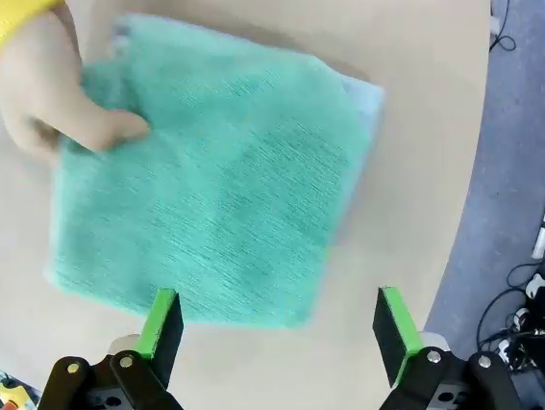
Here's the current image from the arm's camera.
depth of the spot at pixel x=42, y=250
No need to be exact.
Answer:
12 inches.
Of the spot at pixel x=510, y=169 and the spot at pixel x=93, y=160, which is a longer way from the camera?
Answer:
The spot at pixel x=510, y=169.
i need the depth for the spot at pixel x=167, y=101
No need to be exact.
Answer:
8 inches.
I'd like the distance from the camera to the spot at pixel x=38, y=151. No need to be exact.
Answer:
7 inches.
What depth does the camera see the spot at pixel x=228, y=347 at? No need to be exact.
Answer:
12 inches.
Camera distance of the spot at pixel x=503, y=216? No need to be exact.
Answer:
43 inches.
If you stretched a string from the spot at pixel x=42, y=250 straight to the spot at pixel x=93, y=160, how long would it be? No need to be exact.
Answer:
7 inches.
